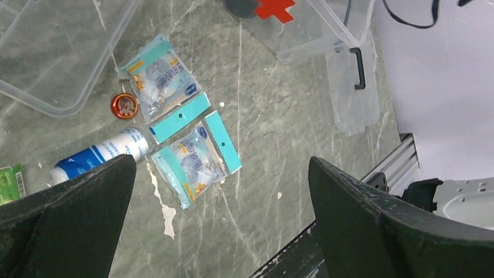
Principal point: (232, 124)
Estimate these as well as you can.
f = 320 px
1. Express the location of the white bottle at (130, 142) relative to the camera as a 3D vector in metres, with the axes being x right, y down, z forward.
-0.093, 0.016, 0.289
